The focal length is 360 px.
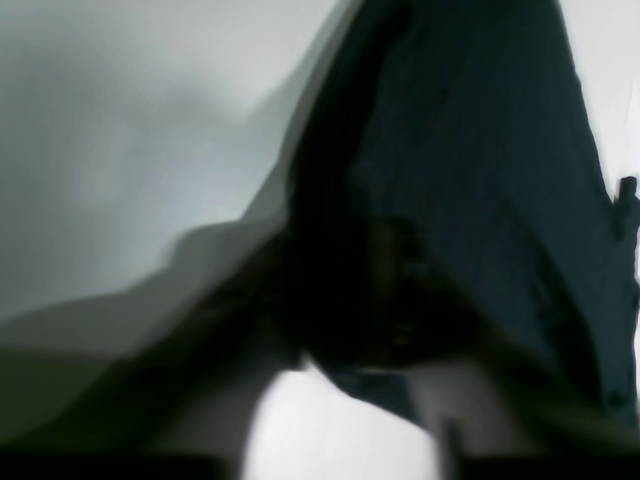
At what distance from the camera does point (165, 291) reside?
0.316ft

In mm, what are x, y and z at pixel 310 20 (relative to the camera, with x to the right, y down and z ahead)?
(-3, -72, 120)

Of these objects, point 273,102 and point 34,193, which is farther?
point 273,102

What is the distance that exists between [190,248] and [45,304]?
0.033 m

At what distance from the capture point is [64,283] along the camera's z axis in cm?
8.2

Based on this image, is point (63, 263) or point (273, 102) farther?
point (273, 102)

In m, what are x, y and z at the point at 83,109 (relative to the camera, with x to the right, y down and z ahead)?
(-0.050, -0.028, 0.080)

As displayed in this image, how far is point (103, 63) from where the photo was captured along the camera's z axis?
0.082 m

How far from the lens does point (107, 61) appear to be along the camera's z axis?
3.24 inches

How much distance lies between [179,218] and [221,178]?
16 mm

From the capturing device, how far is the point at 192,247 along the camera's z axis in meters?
0.099

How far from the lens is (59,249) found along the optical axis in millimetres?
80

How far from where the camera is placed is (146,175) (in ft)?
0.292

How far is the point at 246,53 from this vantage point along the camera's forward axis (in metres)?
0.105

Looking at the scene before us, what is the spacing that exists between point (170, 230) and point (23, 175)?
30 millimetres

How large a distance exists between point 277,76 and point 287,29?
0.051ft

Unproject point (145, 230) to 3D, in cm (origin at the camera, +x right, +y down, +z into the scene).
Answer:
(-4.2, -0.2, 9.0)

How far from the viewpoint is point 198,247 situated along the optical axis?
10.0cm

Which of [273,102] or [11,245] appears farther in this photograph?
[273,102]

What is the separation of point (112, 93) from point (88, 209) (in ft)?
0.086
